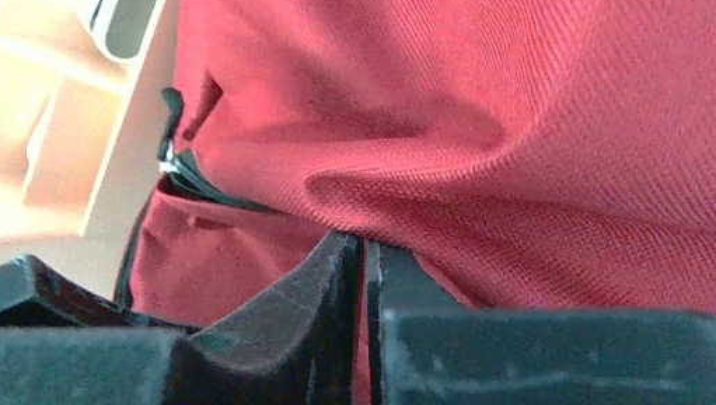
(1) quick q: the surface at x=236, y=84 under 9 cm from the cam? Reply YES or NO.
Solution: NO
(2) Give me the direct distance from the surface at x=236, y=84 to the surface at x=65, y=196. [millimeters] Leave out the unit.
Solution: 208
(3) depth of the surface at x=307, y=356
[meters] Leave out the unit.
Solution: 0.070
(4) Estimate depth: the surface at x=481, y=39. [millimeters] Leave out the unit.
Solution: 110
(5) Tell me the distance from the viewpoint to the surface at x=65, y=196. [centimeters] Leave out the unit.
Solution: 33.5
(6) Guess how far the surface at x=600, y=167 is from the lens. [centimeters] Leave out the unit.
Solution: 9.4
